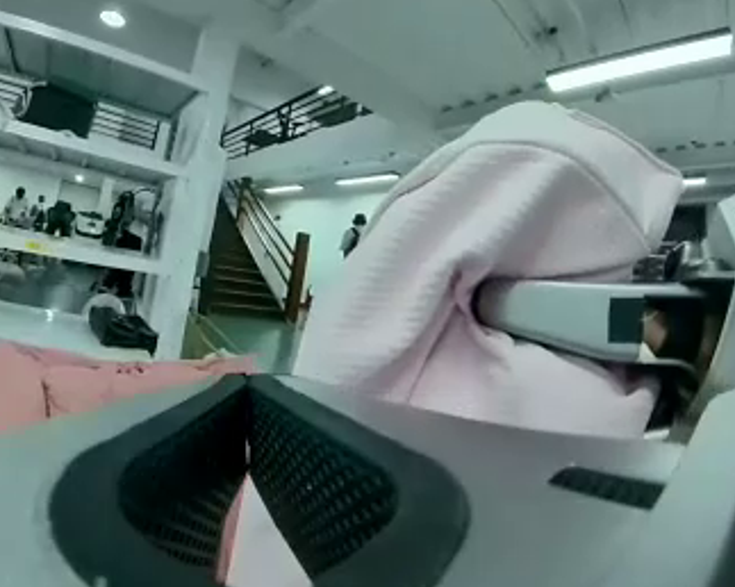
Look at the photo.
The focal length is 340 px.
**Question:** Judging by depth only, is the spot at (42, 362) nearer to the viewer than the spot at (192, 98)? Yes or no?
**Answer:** Yes.

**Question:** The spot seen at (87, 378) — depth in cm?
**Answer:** It's roughly 54 centimeters from the lens.

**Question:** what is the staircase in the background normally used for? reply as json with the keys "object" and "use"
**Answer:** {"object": "staircase", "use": "walking up or down between floors"}

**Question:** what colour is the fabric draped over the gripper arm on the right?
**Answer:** it's a pale pink.

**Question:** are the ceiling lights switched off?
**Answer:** no, they're on

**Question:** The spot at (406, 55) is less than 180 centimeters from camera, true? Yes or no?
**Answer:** No.

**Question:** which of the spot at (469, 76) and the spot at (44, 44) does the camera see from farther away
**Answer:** I'd go with the spot at (469, 76).

